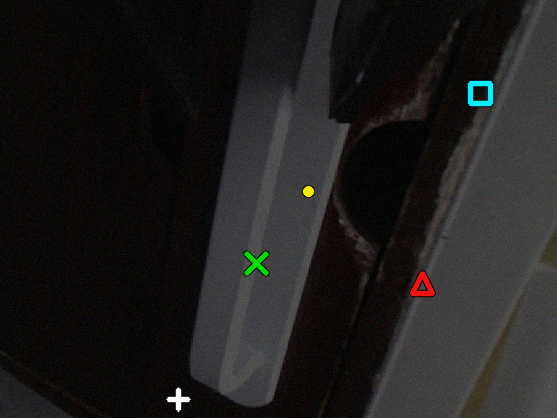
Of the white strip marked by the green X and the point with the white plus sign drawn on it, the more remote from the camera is the point with the white plus sign drawn on it.
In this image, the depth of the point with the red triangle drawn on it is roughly 0.15 metres.
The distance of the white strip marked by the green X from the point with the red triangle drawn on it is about 0.05 metres.
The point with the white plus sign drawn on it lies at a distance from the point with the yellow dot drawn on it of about 0.12 metres.
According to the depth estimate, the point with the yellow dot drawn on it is 0.14 metres from the camera.
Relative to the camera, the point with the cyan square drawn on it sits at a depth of 0.13 metres.
